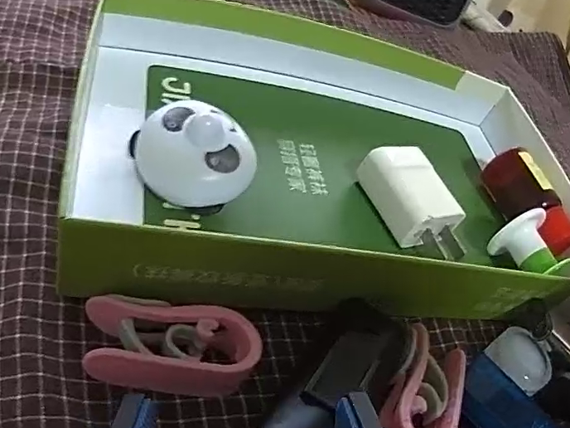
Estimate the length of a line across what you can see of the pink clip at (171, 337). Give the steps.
Real size ≈ 2.4 cm
Endpoints: (166, 392), (175, 307)
Size in the image = √((175 - 166)² + (392 - 307)²) = 85 px
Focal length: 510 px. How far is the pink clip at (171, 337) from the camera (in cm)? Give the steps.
Depth = focal length × real size / size in the image = 510 × 2.4 / 85 = 14.4 cm
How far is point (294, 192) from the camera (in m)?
0.202
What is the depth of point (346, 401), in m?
0.111
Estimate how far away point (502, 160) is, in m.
0.234
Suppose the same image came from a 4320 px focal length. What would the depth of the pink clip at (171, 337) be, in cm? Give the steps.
Depth = focal length × real size / size in the image = 4320 × 2.4 / 85 = 122.0 cm
